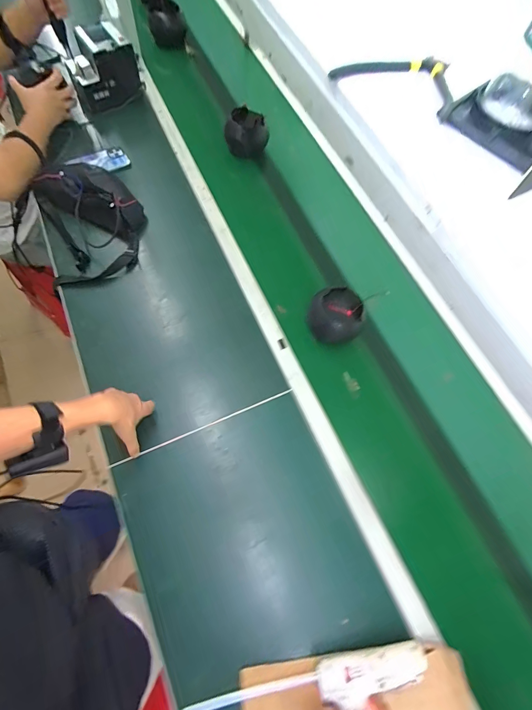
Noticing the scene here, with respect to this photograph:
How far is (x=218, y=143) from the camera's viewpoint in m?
1.346

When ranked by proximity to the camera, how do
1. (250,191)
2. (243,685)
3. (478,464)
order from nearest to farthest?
(243,685), (478,464), (250,191)

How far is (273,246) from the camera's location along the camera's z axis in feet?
5.509

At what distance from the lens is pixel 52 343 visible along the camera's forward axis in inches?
58.74

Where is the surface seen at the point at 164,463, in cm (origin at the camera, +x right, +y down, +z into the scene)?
(-19.8, 21.1, 64.6)

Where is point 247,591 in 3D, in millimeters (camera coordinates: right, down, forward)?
(-33, 414, 578)

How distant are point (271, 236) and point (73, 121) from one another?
90.8cm

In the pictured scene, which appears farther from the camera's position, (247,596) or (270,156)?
(270,156)

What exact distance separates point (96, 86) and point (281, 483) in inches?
47.59

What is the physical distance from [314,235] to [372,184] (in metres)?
1.333

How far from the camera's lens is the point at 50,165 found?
2.834ft

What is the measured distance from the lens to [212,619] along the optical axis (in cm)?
55.8

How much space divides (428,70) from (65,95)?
3.338 ft

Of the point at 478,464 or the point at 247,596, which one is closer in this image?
the point at 247,596

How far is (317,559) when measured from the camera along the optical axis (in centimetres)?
59.9

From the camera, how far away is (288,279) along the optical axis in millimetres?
1711

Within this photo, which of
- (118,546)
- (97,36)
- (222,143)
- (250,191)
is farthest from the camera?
(250,191)

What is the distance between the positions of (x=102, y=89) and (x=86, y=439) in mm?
1161

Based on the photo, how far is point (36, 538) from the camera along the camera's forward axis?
1.327ft

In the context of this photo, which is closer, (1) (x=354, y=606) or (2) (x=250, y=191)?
(1) (x=354, y=606)

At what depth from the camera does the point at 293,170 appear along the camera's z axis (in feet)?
4.613

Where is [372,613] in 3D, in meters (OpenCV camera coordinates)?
(0.184, 0.444, 0.569)

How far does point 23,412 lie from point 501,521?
85.2 cm
